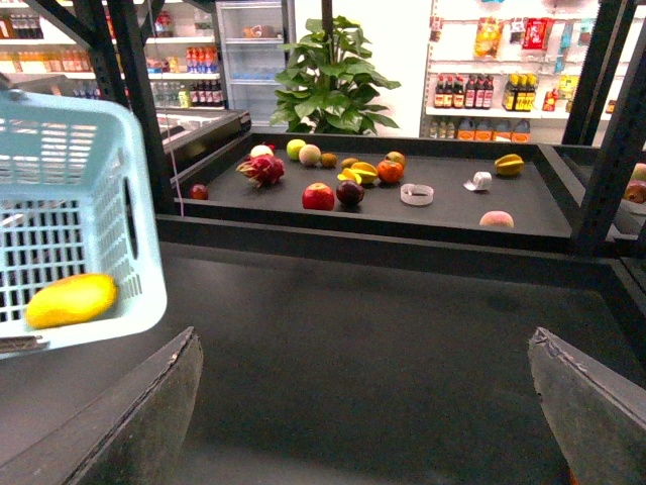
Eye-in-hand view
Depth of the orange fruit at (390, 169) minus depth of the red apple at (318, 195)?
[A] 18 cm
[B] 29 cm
[A]

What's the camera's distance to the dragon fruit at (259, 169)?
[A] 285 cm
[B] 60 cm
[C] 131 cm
[C]

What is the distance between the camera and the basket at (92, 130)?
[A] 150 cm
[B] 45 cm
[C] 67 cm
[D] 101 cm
[B]

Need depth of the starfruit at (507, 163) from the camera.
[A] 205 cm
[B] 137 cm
[B]

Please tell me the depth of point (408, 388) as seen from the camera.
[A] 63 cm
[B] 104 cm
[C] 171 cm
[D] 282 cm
[A]

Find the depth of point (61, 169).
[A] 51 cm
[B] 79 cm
[A]

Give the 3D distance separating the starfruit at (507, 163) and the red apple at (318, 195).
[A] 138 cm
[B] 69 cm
[B]

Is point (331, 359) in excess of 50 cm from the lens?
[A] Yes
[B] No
[A]

